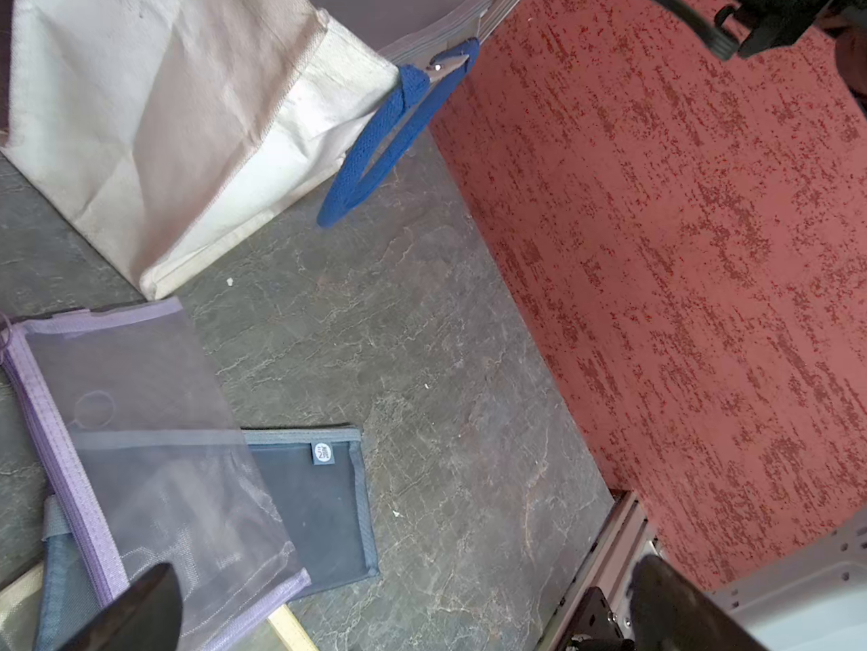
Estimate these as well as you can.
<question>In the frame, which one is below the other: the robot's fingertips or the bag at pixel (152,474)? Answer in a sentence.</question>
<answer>In the frame, the robot's fingertips are below the bag at pixel (152,474).</answer>
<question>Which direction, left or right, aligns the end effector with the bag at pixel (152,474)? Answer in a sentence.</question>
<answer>For alignment with the bag at pixel (152,474), the direction of travel is left.</answer>
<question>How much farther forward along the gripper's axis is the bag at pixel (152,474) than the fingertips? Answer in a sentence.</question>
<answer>The approach-axis offset between the TCP and the bag at pixel (152,474) is 16.2 cm.</answer>
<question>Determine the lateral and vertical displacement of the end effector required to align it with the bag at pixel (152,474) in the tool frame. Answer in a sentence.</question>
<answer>To center the bag at pixel (152,474) on the tool axis, the gripper moves 16.7 cm left and 12.9 cm down.</answer>
